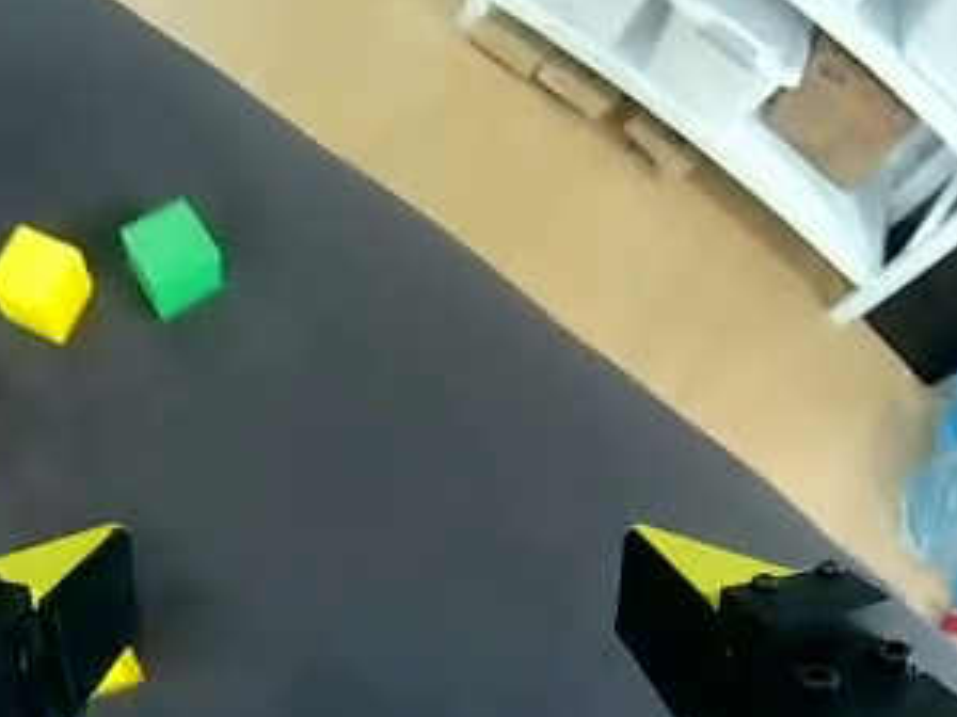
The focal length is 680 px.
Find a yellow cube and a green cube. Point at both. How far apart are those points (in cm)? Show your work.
Yellow cube: at (36, 283), depth ≈ 23.4 cm
Green cube: at (171, 251), depth ≈ 25.2 cm
Gap in the image plane ≈ 5.2 cm
Depth gap = 25.2 - 23.4 = 1.8 cm
Distance = sqrt(gap in the image plane^2 + depth gap^2) = sqrt(5.2^2 + 1.8^2) = 5.5 cm
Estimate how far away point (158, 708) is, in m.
0.198
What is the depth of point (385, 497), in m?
0.251
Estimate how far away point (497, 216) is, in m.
1.234
